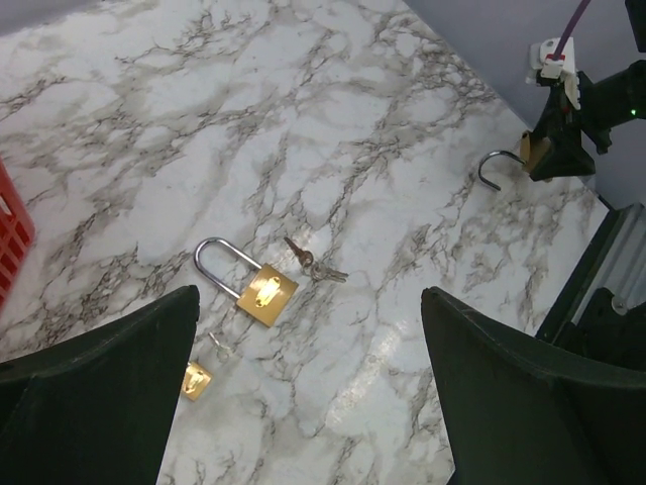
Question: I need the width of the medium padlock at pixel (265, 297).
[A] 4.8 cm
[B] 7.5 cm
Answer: A

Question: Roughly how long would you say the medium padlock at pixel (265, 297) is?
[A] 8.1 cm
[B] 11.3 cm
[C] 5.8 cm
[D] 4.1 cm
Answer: B

